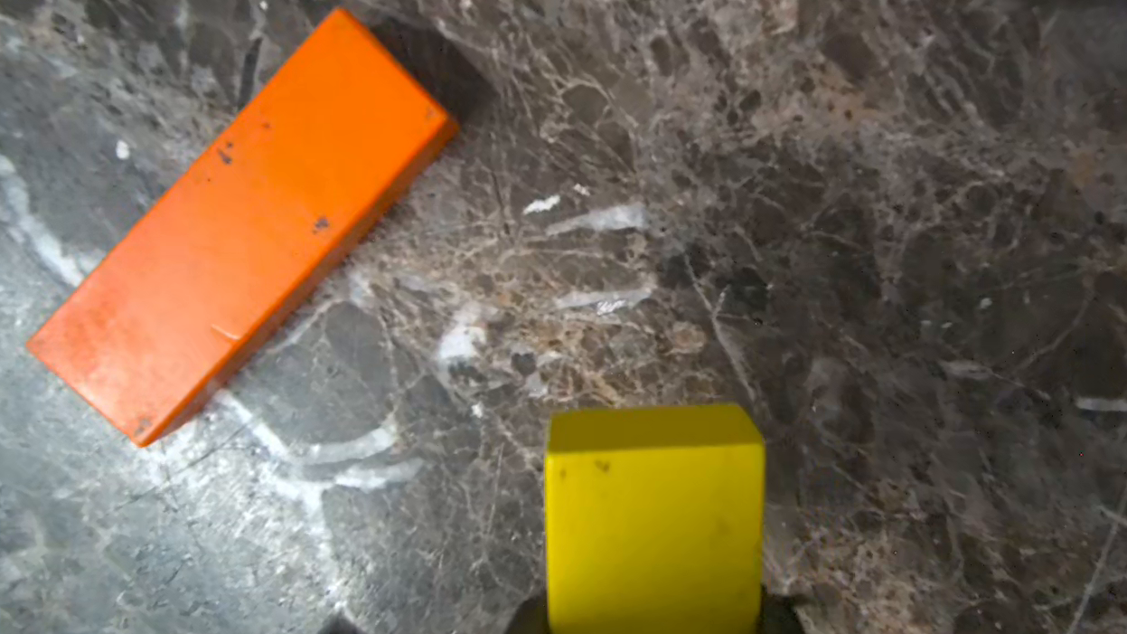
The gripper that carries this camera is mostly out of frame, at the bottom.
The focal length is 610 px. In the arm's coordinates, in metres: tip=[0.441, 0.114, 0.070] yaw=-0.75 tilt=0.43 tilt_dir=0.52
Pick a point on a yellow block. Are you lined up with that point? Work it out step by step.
Yellow block: at (652, 524)
Spot straight below the gripper: (646, 630)
Gap right in the image ≈ -0.001 m
Gap up in the image ≈ 0.021 m
Image right, in the arm's axes = (cos(yaw), sin(yaw)) = (cos(-0.75), sin(-0.75)) = (0.732, -0.682)
Image up, in the arm's axes = (-sin(yaw), cos(yaw)) = (0.682, 0.732)
Move = gap right * image right + gap up * image up = -0.001 * (0.732, -0.682) + 0.021 * (0.682, 0.732) = (0.014, 0.016) m
Target = tip + move = (0.441, 0.114) + (0.014, 0.016) = (0.455, 0.130) m
Distance to move = sqrt(0.014^2 + 0.016^2) = 0.021 m
Lined up (within 0.02 m)? 0.021 >= 0.02, so no
